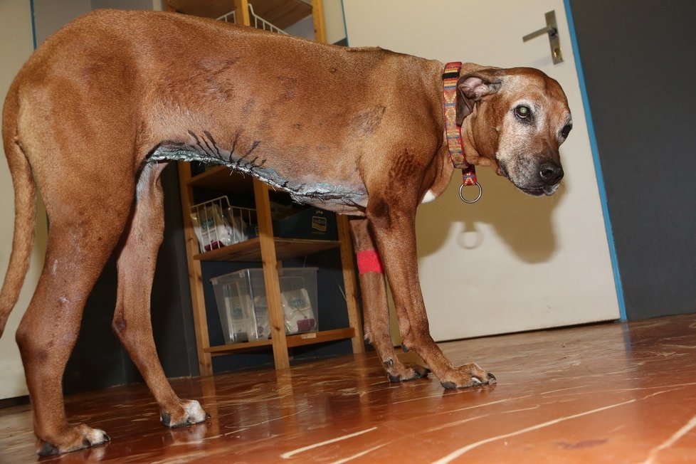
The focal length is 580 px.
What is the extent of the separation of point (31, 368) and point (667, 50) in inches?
138

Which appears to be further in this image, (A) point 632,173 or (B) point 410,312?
(A) point 632,173

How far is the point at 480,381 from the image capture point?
1601mm

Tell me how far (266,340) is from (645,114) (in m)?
2.63

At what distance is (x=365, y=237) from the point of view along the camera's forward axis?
7.63 feet

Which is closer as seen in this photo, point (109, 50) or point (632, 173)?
point (109, 50)

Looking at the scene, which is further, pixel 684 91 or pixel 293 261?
pixel 293 261

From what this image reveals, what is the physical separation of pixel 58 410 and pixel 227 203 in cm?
291

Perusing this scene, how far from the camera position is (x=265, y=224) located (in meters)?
3.60

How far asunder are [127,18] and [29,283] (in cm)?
243

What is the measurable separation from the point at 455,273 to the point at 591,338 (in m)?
1.37

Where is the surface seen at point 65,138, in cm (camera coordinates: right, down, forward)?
(-69, -23, 141)

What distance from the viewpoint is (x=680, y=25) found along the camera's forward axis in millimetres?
3277

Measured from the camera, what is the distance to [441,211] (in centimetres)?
388

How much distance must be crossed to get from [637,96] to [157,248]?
2.83 meters

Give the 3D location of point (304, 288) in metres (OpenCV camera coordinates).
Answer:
(-0.31, 0.40, 4.04)

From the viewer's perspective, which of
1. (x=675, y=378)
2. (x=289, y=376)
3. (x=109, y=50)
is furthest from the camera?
(x=289, y=376)

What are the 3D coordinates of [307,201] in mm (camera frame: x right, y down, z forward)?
(-156, -115, 2193)

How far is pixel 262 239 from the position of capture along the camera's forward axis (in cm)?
360

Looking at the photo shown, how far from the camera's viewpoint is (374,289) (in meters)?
2.23

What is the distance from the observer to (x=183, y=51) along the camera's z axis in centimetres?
168

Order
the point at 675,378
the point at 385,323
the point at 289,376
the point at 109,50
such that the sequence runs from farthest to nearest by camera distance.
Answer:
the point at 289,376, the point at 385,323, the point at 109,50, the point at 675,378

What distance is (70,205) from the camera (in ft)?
4.55
